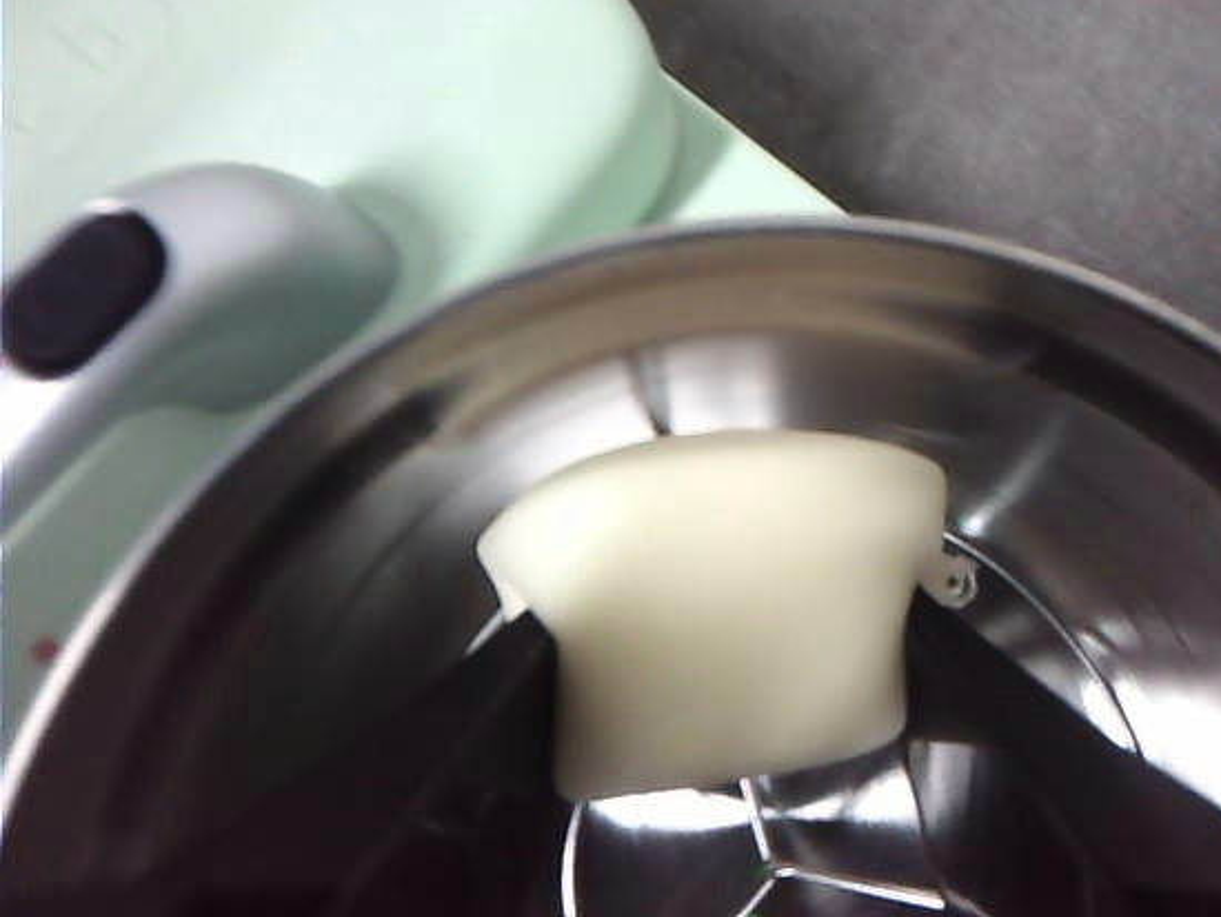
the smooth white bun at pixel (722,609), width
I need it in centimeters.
4.4cm
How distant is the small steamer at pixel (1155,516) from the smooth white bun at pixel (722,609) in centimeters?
4.8cm
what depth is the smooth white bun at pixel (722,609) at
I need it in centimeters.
9.8cm
